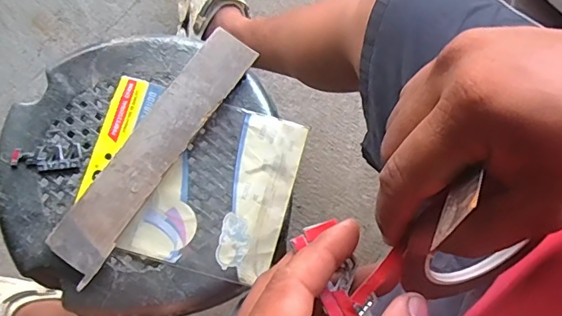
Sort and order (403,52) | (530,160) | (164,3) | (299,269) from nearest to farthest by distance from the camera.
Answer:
(530,160), (299,269), (403,52), (164,3)

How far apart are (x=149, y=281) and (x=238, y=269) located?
0.092 meters

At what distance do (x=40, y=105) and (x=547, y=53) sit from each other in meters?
0.503

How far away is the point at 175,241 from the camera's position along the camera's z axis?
51.0 cm

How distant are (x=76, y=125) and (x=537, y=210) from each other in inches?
18.58

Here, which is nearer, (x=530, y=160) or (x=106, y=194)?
(x=530, y=160)

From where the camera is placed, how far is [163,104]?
51.7cm

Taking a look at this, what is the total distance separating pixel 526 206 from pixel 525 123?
0.122 ft

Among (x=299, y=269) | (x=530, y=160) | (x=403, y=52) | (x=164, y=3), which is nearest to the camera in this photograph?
(x=530, y=160)

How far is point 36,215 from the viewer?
0.512m

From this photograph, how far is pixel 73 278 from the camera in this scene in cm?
48.6

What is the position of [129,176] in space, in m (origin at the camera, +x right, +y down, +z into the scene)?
(-0.157, 0.020, 0.500)

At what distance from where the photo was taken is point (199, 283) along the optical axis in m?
0.502

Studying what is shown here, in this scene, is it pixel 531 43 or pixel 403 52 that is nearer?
pixel 531 43

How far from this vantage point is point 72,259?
1.592 feet

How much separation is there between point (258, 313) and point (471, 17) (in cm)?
39.5

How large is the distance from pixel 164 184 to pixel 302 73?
28.4 cm

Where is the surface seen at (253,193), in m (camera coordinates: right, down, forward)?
(-0.030, 0.038, 0.519)

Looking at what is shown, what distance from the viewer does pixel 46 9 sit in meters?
1.008

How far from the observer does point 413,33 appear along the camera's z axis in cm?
48.4

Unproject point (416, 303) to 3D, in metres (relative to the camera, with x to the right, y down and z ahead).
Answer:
(0.063, 0.068, 0.227)

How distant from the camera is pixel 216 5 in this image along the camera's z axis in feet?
2.882

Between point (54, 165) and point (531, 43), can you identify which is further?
point (54, 165)
